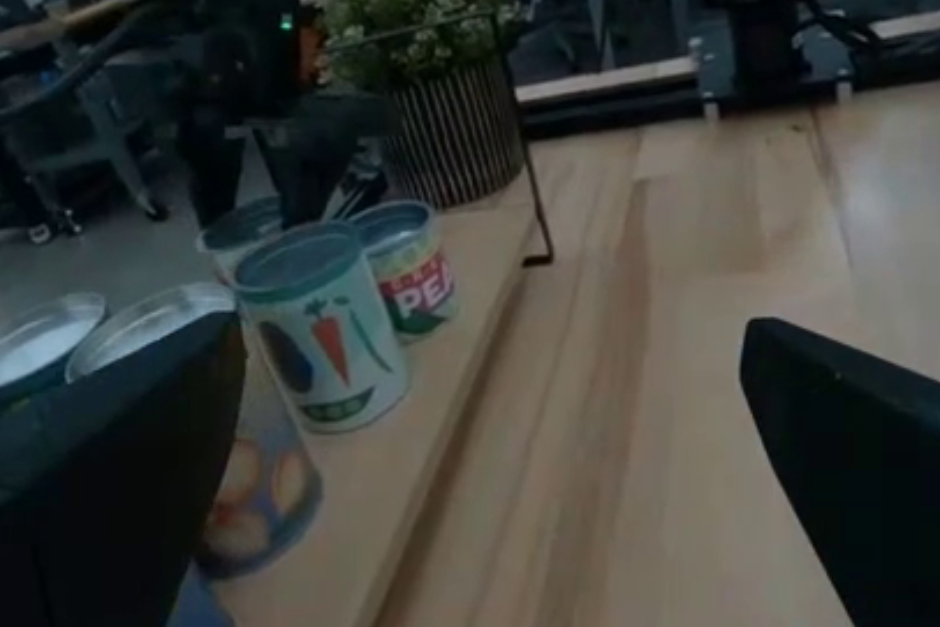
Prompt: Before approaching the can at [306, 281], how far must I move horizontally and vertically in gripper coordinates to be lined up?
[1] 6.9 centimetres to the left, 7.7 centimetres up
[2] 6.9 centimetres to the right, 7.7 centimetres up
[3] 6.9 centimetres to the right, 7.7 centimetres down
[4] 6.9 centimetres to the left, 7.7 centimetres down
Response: 4

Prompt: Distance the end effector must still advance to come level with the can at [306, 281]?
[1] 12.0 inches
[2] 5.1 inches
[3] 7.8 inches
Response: 3

